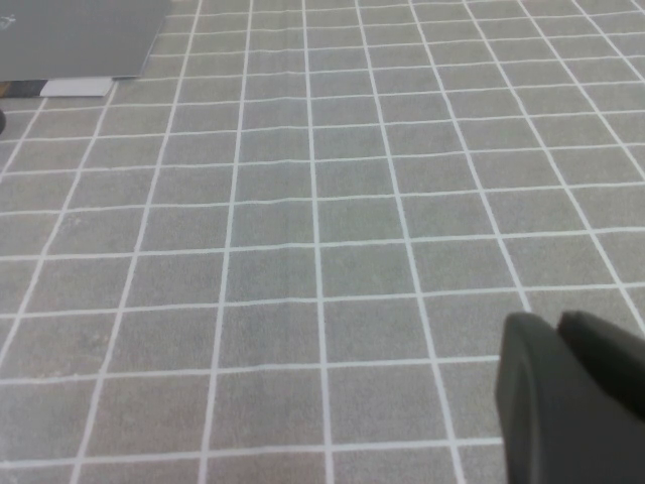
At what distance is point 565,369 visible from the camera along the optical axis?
0.295 ft

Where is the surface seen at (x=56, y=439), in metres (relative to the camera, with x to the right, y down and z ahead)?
(-0.107, 0.079, 0.256)

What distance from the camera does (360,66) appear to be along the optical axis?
493mm

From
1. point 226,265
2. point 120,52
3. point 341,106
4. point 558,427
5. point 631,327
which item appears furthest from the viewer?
point 120,52

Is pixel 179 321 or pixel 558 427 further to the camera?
pixel 179 321

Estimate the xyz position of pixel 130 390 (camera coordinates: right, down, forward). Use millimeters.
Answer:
(-81, 63, 272)

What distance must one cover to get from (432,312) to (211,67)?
1.016 feet

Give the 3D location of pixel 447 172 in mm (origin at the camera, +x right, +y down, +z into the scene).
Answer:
(84, -48, 382)

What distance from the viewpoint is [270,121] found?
44.0cm

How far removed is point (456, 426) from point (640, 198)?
195mm

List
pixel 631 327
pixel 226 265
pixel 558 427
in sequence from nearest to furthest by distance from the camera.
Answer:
pixel 558 427
pixel 631 327
pixel 226 265

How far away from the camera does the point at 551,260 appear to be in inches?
12.53

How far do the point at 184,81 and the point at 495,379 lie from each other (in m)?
0.346

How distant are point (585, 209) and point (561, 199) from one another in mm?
14

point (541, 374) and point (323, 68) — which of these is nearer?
point (541, 374)

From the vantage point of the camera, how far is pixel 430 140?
409 mm

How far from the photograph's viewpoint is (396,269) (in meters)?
0.320

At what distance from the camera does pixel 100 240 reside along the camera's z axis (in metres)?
0.351

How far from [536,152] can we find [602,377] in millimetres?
324

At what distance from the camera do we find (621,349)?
9.3cm

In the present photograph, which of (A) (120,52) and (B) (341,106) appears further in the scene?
(A) (120,52)

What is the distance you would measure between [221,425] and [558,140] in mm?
286

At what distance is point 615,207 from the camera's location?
34.9cm
